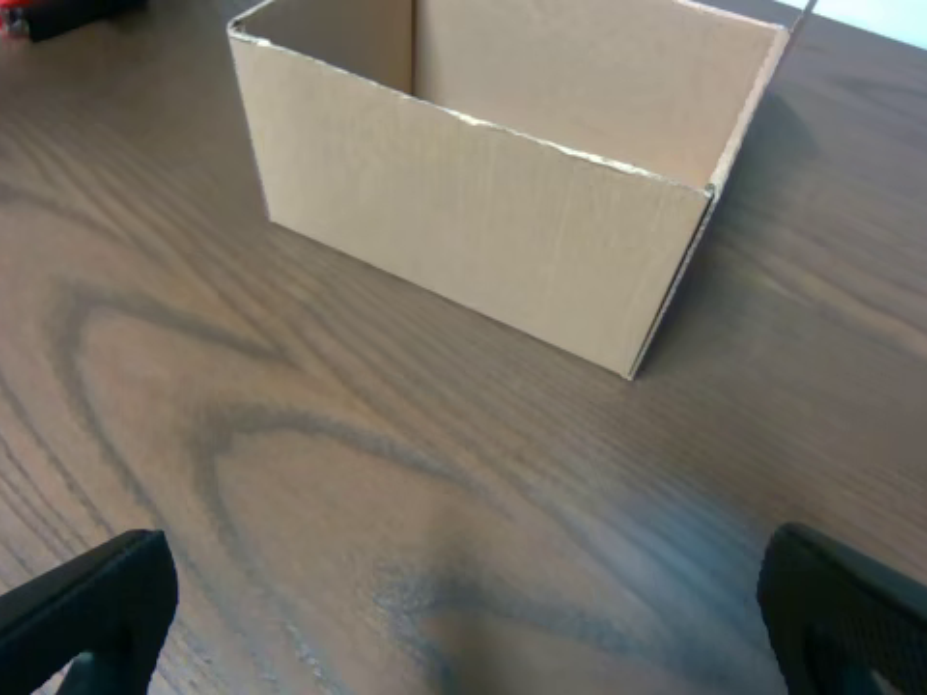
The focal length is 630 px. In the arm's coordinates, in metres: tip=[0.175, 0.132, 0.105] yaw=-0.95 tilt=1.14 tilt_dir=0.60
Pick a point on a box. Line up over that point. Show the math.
Box: at (485, 157)
Where the gripper would land: below the picture
Offset right in the picture ≈ 0.008 m
Offset up in the picture ≈ 0.165 m
Picture right, in the arm's axes = (cos(yaw), sin(yaw)) = (cos(-0.95), sin(-0.95)) = (0.582, -0.813)
Picture up, in the arm's axes = (-sin(yaw), cos(yaw)) = (0.813, 0.582)
Move = offset right × picture right + offset up × picture up = 0.008 × (0.582, -0.813) + 0.165 × (0.813, 0.582) = (0.139, 0.090) m
Target = tip + move = (0.175, 0.132) + (0.139, 0.090) = (0.314, 0.222) m
Distance to move = √(0.139² + 0.090²) = 0.166 m
Lined up already (within 0.02 m)? 0.166 ≥ 0.02, so no
